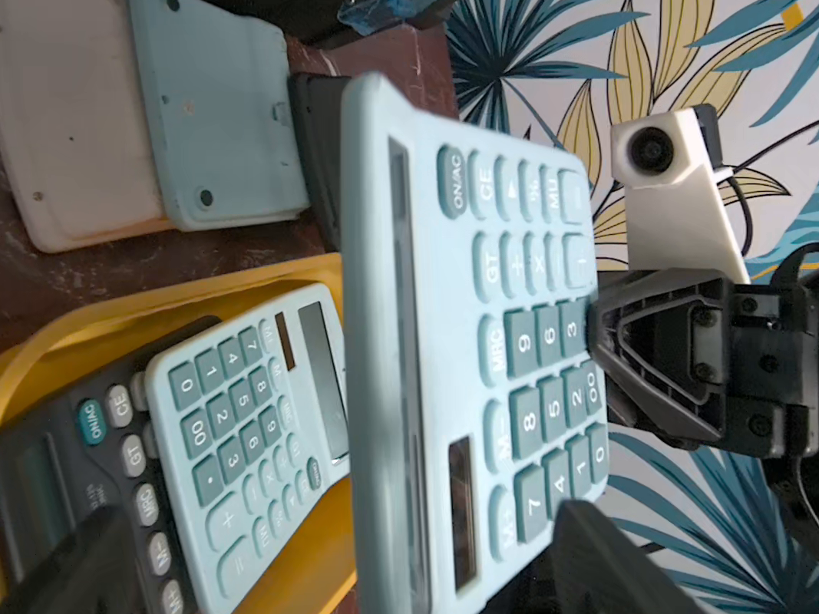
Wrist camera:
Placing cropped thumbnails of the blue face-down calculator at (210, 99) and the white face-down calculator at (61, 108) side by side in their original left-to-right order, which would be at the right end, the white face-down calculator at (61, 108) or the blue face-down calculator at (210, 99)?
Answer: the blue face-down calculator
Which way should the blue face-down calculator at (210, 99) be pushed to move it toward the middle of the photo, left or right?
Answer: right
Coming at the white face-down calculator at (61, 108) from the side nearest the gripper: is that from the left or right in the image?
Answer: right
